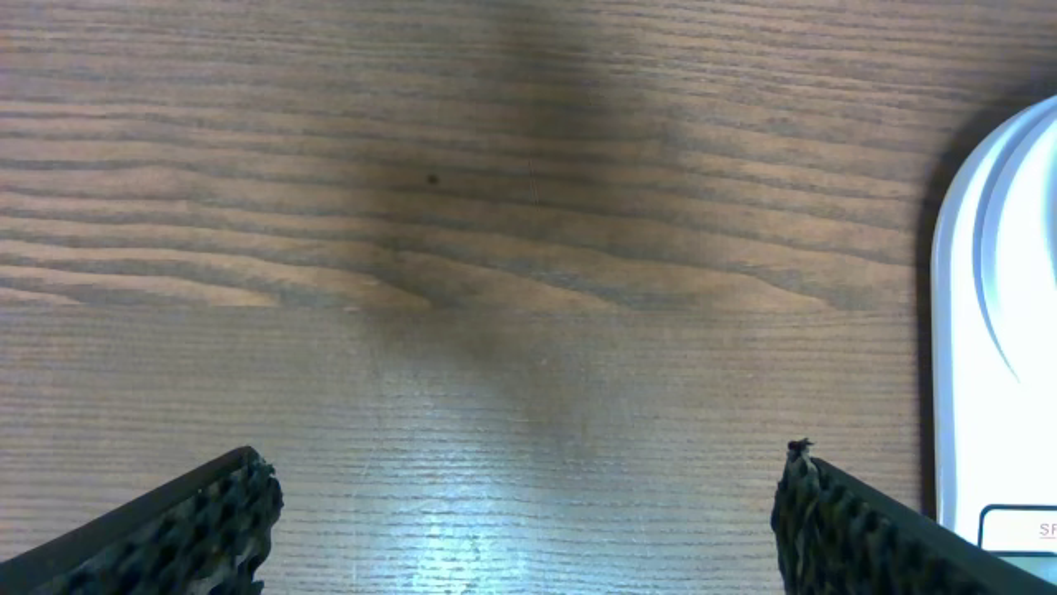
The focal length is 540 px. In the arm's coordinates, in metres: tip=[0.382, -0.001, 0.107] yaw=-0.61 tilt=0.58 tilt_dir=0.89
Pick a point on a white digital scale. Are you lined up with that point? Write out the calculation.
White digital scale: pixel (996, 228)
Going straight down, the gripper lands at: (513, 419)
Offset right in the picture ≈ 0.174 m
Offset up in the picture ≈ 0.073 m
Picture right, in the arm's axes = (cos(yaw), sin(yaw)) = (cos(-0.61), sin(-0.61)) = (0.820, -0.573)
Picture up, in the arm's axes = (-sin(yaw), cos(yaw)) = (0.573, 0.820)
Move = offset right × picture right + offset up × picture up = 0.174 × (0.820, -0.573) + 0.073 × (0.573, 0.820) = (0.185, -0.040) m
Goal = tip + move = (0.382, -0.001) + (0.185, -0.040) = (0.567, -0.041) m
Distance to move = √(0.185² + (-0.040)²) = 0.189 m
Lined up (within 0.02 m)? 0.189 ≥ 0.02, so no
